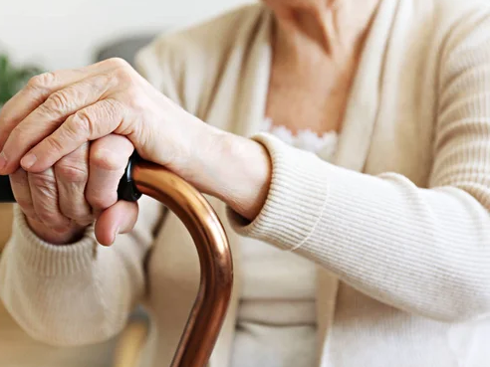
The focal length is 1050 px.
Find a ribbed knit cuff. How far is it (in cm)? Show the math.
Location: (288, 197)
Edges: (273, 244), (302, 150)
Size in the image = sqrt((302 - 273)**2 + (244 - 150)**2) = 98 px
True size ~ 7.6 cm
Distance from the camera = focal length * true size / size in the image = 1050 * 7.6 / 98 = 81.4 cm
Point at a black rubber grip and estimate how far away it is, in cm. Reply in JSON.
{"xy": [5, 190], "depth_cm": 79.8}
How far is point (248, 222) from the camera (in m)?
0.84
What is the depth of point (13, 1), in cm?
247.1
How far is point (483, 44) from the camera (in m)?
0.96
